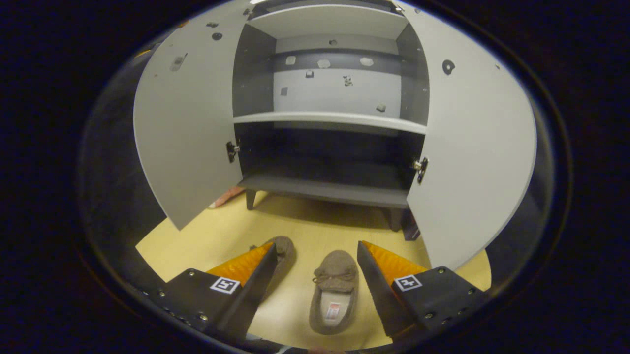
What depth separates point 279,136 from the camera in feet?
2.092

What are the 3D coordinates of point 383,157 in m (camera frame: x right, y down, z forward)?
(0.273, -0.108, 0.598)

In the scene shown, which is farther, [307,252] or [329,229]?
[329,229]

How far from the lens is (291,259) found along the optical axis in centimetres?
32.8

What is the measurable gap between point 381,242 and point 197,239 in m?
0.524

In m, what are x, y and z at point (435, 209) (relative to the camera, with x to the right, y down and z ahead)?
(0.206, 0.057, 0.214)

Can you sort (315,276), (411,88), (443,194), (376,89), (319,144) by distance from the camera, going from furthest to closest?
(319,144) → (376,89) → (411,88) → (315,276) → (443,194)

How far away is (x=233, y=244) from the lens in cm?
35.3

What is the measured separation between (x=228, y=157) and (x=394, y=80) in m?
0.604

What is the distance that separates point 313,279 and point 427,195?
295 millimetres

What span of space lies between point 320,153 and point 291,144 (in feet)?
0.429

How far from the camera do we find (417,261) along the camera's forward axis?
0.944 ft

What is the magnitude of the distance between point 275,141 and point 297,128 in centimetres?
10.9

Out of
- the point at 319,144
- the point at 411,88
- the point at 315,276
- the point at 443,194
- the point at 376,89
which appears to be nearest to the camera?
the point at 443,194

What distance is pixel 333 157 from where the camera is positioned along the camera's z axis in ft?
2.026

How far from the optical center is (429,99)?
8.94 inches

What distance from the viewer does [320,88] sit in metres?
0.488

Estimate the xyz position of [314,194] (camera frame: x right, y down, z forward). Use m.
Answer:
(-0.003, 0.037, 0.373)

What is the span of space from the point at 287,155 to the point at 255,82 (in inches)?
13.58

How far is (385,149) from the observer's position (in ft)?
1.906

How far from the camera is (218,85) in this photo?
0.253m

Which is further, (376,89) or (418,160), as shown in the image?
(376,89)
